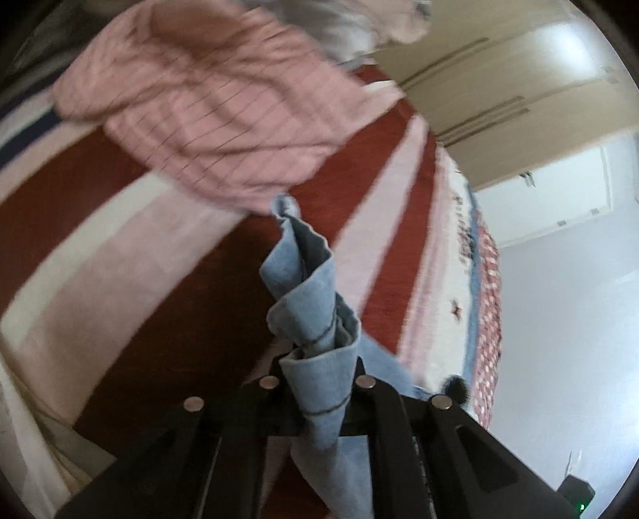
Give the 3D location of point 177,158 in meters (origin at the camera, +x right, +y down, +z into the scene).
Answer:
(-0.108, -0.078, 0.155)

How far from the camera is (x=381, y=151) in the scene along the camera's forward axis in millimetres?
385

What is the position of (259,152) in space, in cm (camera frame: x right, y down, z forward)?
(-4.8, -8.6, 18.3)

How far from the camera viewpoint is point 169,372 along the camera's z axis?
114 mm

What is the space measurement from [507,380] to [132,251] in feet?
7.27

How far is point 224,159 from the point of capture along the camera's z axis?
0.17 m

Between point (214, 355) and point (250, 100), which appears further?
point (250, 100)

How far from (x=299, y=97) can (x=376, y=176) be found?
188 millimetres

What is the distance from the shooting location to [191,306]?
0.14 meters

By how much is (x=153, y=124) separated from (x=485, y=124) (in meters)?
1.71

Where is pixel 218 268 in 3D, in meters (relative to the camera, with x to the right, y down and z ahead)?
(-0.068, 0.006, 0.159)

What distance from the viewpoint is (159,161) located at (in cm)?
14.9

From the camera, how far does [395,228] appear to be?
329mm

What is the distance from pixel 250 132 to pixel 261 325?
149mm

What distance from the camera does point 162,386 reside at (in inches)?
4.24

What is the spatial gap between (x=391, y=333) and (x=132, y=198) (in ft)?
0.89

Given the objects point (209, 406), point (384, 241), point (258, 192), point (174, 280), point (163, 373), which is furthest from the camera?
point (384, 241)

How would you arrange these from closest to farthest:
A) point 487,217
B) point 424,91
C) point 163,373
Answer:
1. point 163,373
2. point 424,91
3. point 487,217

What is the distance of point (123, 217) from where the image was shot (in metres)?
0.12

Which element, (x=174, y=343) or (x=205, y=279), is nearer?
(x=174, y=343)

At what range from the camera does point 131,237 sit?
125 millimetres

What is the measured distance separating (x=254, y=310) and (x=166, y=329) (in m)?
0.06
